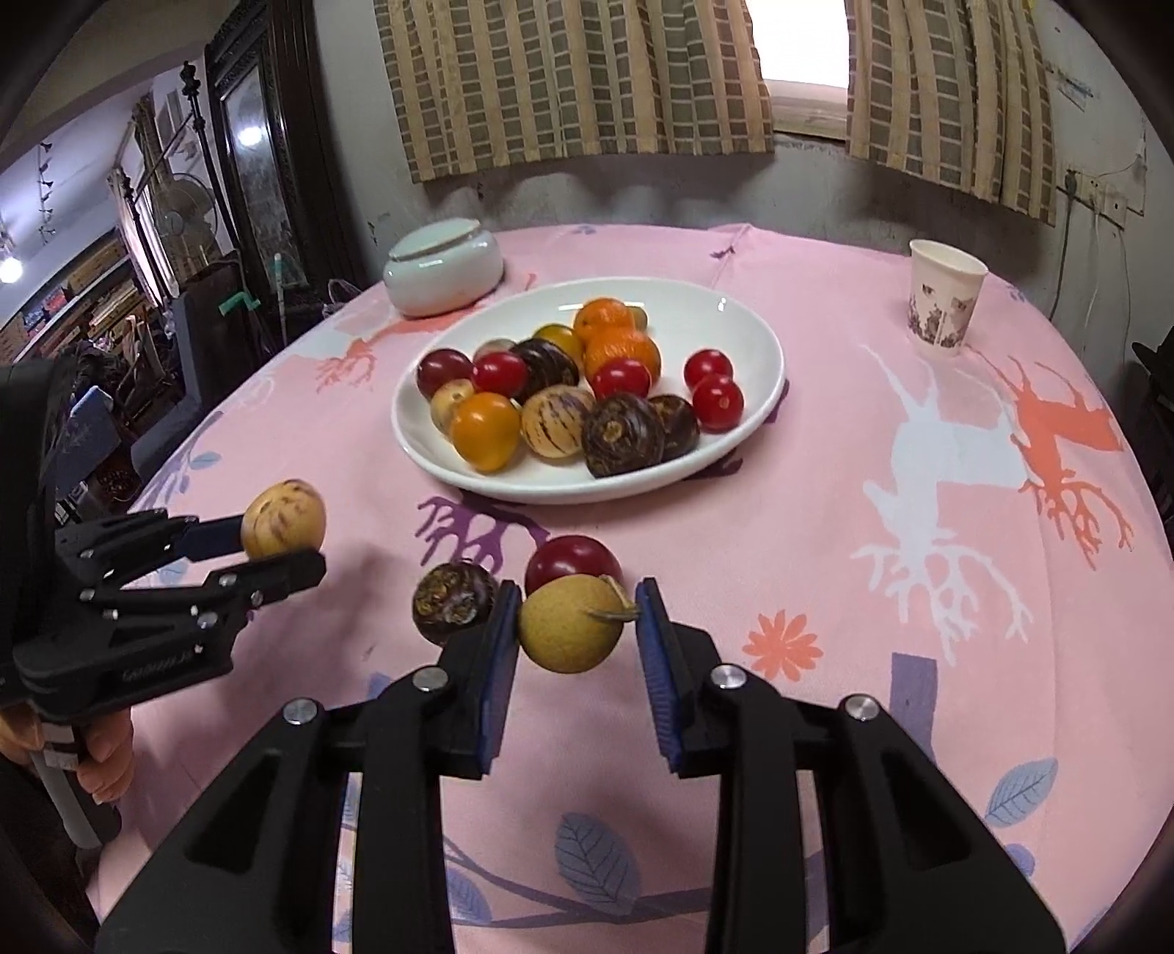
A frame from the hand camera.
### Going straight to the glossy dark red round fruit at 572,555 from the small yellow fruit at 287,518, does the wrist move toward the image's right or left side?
Right.

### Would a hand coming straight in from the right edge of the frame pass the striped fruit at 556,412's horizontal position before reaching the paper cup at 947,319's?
No.

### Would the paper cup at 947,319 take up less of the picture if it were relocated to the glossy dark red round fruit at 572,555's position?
No.

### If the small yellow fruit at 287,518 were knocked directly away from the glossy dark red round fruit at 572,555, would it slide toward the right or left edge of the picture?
Left.

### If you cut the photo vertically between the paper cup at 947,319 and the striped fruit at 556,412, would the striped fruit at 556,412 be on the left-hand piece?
Yes.

